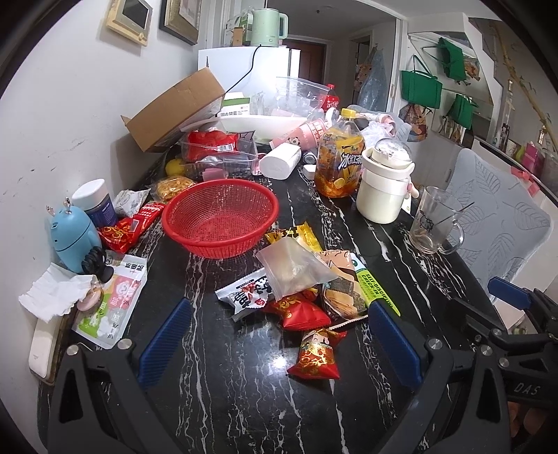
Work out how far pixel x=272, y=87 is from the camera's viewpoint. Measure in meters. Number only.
0.880
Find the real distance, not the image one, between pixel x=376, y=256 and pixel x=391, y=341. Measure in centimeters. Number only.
27.3
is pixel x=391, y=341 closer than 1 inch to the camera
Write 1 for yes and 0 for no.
0
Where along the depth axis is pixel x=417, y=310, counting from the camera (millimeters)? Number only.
245
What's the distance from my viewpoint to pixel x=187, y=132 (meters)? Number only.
0.481
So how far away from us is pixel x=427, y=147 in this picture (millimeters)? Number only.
1693
